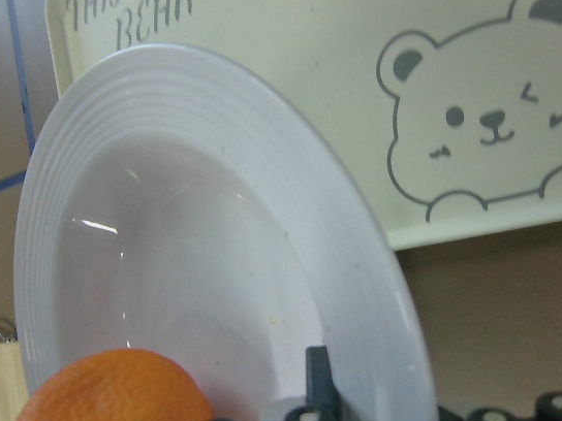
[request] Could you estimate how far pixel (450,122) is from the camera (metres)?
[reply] The camera is 0.243 m from pixel (450,122).
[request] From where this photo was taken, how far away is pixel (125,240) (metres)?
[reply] The camera is 0.251 m from pixel (125,240).
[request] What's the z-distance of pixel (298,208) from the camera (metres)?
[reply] That's 0.129 m.
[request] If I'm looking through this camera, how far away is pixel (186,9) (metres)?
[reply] Roughly 0.332 m from the viewpoint.
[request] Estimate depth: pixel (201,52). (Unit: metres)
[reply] Roughly 0.190 m.
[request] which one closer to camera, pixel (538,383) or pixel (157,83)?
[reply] The closer one is pixel (157,83).
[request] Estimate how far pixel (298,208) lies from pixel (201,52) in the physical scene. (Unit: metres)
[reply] 0.094 m
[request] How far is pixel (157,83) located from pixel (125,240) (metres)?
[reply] That's roughly 0.092 m.
